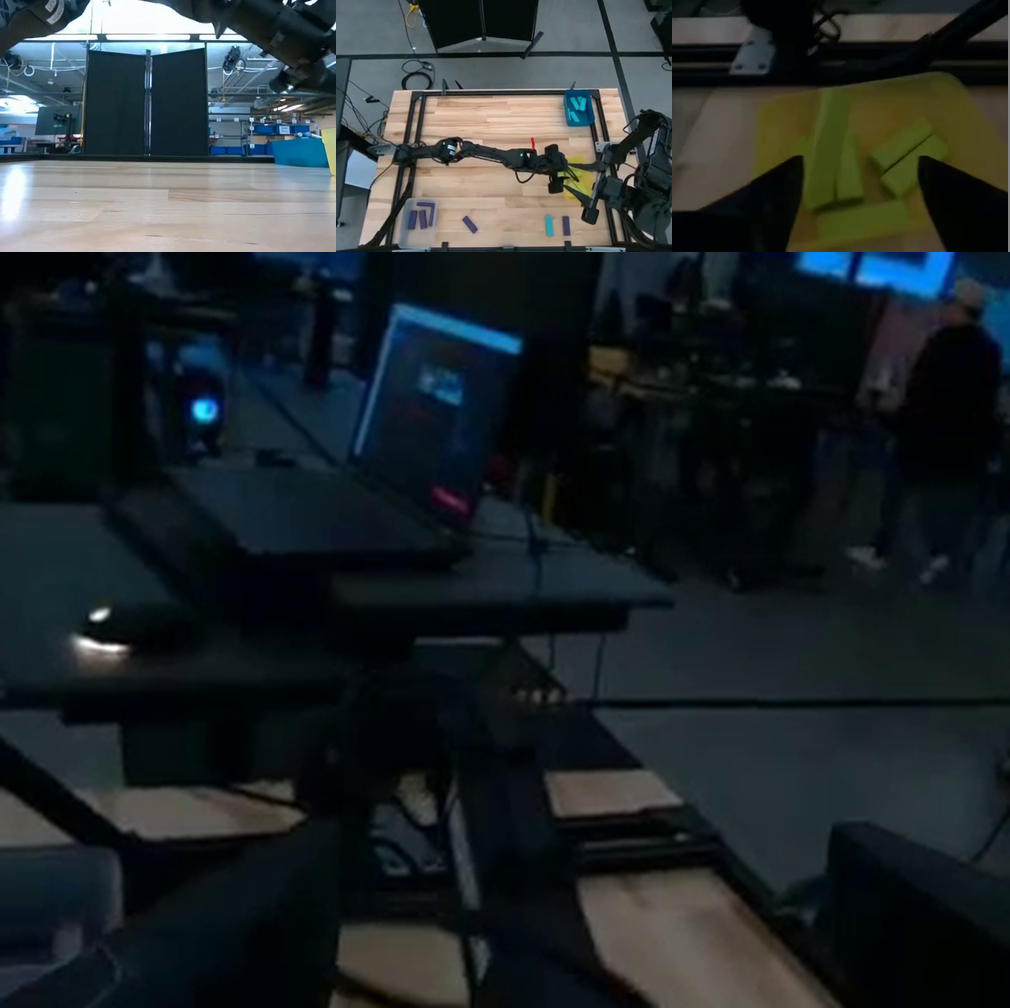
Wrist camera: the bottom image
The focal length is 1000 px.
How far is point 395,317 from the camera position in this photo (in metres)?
1.390

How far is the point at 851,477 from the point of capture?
523.9 cm

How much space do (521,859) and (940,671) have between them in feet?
14.378

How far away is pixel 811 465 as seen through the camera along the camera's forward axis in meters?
5.118

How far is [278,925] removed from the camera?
3.24 inches

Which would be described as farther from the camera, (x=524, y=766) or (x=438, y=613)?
(x=438, y=613)

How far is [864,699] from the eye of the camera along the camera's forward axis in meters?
3.868

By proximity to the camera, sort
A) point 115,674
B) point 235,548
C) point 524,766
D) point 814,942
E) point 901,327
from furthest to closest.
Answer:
point 901,327, point 235,548, point 115,674, point 814,942, point 524,766

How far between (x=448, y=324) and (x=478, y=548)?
0.281m

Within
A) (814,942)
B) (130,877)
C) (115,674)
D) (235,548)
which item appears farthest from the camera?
(235,548)

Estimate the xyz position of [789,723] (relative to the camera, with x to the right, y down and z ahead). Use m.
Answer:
(1.001, 0.333, 3.520)

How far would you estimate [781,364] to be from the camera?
5.137 m

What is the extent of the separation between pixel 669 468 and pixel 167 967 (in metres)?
5.393

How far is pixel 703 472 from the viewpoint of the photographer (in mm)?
5241

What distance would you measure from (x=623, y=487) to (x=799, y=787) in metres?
2.560

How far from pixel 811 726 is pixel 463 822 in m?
3.348

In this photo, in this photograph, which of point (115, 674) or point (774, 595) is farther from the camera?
point (774, 595)

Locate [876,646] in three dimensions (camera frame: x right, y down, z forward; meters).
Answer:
(1.667, 0.081, 4.516)

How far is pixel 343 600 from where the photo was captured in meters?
1.060

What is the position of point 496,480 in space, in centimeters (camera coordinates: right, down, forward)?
(-0.9, -17.5, 119.7)

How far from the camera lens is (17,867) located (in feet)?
2.204

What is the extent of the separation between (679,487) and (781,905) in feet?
14.992
